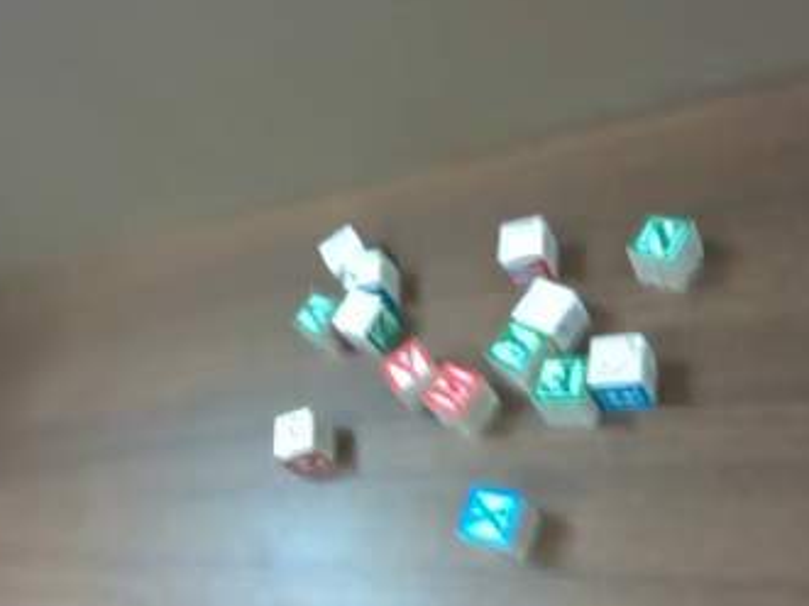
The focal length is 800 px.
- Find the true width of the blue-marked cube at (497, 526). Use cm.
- 4.1 cm.
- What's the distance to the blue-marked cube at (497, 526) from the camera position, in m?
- 0.419 m.
